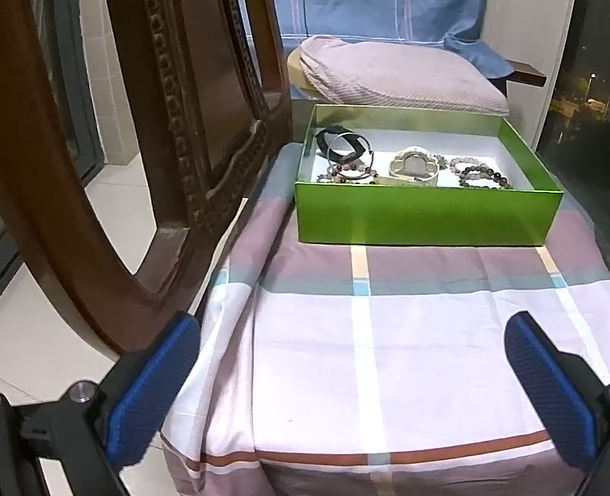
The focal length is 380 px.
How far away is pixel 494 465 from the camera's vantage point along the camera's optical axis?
0.685 ft

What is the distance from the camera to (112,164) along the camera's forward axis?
1.31 meters

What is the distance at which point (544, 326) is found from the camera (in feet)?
0.93

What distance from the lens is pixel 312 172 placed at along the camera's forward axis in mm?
484

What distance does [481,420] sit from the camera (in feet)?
0.76

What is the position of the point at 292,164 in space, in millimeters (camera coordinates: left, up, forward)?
(16, 101, 451)

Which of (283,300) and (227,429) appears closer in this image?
(227,429)

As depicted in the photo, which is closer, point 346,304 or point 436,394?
point 436,394

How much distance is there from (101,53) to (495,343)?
133.5cm

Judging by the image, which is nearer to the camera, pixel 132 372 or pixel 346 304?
pixel 132 372

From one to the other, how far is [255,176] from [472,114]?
1.045 feet

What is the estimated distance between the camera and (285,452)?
0.765ft

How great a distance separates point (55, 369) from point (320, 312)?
73.6 centimetres

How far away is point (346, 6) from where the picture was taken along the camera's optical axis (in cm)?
96.2

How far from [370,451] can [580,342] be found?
0.697ft

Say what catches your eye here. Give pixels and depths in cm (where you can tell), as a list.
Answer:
- black band (343, 145)
- pale pink cushion (399, 79): 55.8 cm
- bench (412, 350): 28.5 cm
- green box (427, 213): 34.7 cm

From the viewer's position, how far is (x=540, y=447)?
8.09 inches

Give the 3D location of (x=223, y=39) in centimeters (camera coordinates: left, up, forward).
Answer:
(7.8, 18.2, 29.1)
